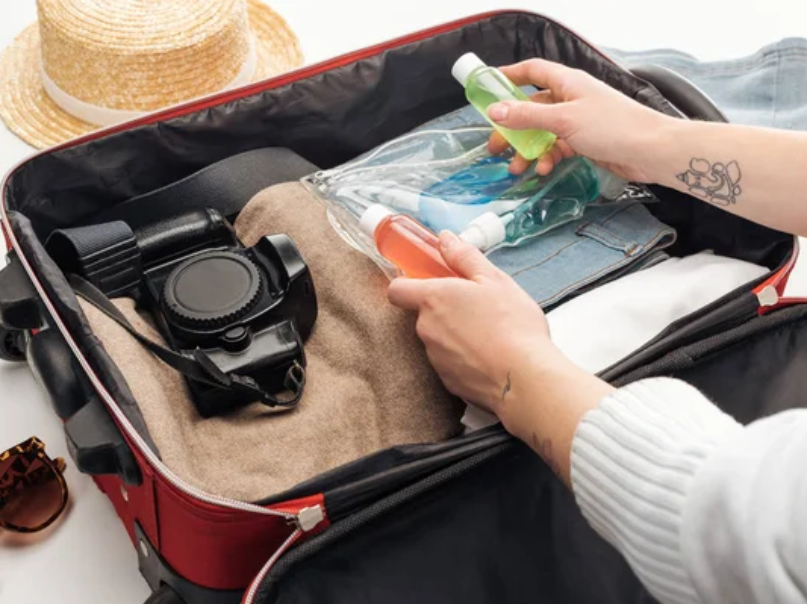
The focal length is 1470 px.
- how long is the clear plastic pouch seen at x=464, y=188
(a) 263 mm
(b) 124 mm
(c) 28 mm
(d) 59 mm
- a
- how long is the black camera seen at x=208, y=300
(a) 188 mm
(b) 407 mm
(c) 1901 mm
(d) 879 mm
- a
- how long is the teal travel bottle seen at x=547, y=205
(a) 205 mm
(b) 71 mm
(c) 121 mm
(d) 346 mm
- c
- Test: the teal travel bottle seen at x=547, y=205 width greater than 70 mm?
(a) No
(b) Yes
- a
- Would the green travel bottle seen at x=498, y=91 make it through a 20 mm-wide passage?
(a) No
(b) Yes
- a
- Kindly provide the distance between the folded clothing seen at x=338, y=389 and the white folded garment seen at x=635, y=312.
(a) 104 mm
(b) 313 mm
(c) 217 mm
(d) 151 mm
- c
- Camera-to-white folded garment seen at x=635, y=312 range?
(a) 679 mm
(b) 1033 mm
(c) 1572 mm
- b
